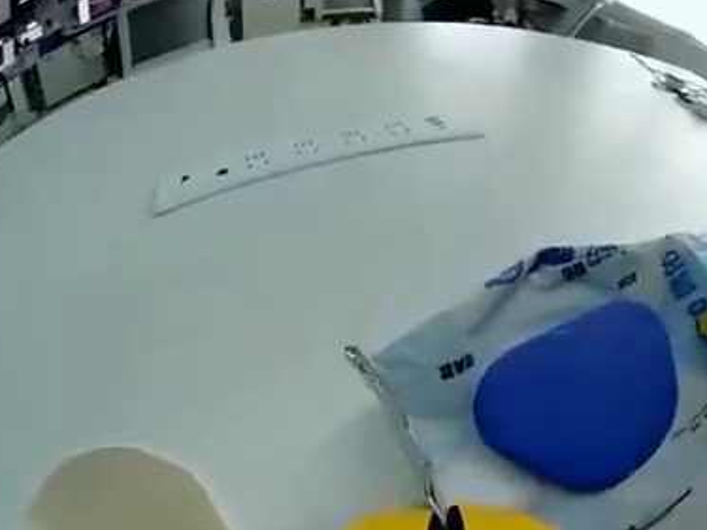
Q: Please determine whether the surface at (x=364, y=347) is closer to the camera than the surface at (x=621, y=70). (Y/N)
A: Y
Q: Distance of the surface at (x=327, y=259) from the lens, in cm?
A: 23.0cm
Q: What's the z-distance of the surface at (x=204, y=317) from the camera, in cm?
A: 20.4cm
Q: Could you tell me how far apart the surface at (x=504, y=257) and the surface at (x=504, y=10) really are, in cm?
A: 254.5cm
